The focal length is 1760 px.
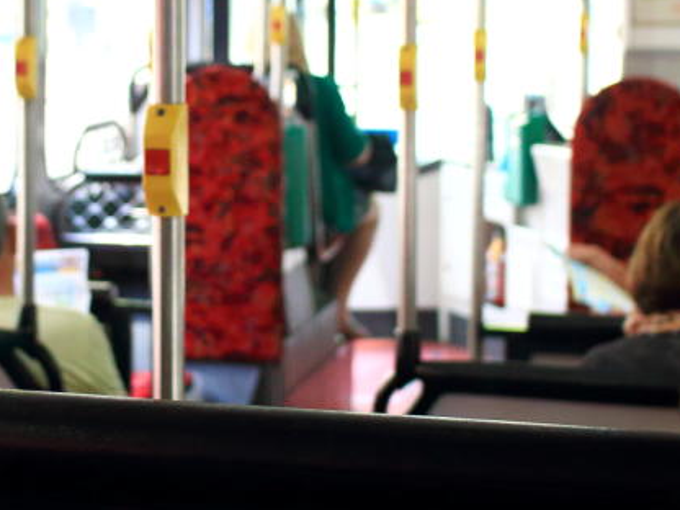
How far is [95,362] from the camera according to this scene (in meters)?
4.09

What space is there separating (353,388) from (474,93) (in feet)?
7.90

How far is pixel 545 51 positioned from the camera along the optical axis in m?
8.15

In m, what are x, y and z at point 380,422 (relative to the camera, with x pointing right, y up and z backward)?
(0.03, -0.13, -1.36)

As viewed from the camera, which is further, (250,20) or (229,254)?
(250,20)

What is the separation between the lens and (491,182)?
7.79 meters

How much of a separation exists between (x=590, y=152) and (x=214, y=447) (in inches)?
162

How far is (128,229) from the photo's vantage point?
663cm

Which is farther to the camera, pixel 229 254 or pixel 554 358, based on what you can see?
pixel 229 254

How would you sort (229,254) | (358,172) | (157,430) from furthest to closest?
(358,172) → (229,254) → (157,430)

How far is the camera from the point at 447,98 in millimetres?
9412

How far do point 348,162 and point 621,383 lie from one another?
351 cm

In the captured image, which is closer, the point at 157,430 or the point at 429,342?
the point at 157,430

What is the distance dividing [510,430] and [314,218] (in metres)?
4.52

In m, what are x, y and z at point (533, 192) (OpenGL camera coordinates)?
(0.78, 0.25, -7.05)

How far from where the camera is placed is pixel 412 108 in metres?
4.00

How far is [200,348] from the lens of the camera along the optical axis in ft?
16.7

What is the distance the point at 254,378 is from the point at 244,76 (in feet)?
2.93

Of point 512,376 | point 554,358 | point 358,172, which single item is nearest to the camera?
point 512,376

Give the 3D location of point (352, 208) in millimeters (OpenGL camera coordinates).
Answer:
(47, 180, -6768)

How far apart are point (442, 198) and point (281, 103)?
343cm

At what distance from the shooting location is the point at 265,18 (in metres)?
5.25

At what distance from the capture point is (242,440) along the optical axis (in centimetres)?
136
